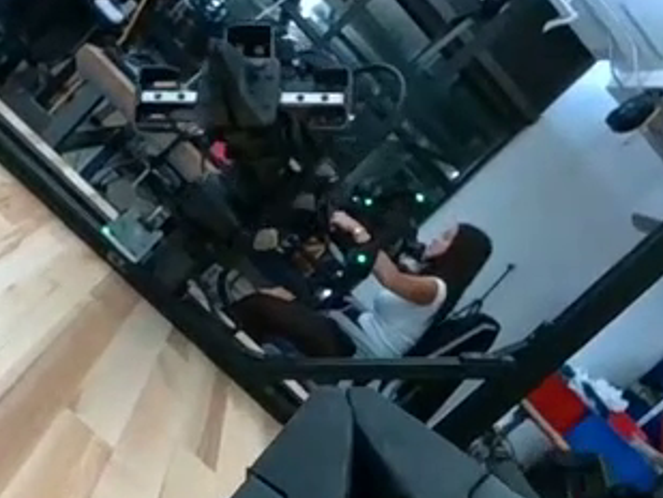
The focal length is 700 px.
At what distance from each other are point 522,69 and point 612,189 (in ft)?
2.62

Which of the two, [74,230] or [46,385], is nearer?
[46,385]

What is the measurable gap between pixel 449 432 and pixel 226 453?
36.0 cm

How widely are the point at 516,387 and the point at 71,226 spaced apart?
19.63 inches

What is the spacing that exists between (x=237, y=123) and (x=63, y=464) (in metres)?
0.32

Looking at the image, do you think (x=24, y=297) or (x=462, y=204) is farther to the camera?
(x=462, y=204)

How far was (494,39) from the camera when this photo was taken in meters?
3.83

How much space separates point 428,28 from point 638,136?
1.24 meters

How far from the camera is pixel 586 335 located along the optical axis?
29.78 inches

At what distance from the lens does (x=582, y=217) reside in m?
3.83

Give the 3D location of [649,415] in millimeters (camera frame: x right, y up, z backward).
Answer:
(1151, -609, -2578)

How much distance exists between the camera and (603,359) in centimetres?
297.0

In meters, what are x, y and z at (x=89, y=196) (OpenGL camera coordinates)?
(-0.251, 0.054, -0.706)

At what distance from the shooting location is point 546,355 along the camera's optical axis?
0.77 metres

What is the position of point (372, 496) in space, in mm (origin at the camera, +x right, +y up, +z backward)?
(5, -30, -82)

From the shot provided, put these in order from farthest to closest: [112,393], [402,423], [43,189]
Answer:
[43,189]
[112,393]
[402,423]

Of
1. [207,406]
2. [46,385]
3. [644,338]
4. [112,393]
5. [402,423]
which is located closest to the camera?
[402,423]

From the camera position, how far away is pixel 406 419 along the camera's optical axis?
91mm

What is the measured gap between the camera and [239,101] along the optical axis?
1.838 ft

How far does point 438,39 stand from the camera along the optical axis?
379.4cm

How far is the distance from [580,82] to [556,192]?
1.921ft

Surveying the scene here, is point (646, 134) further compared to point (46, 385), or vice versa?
point (646, 134)

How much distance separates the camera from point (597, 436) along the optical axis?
90.74 inches
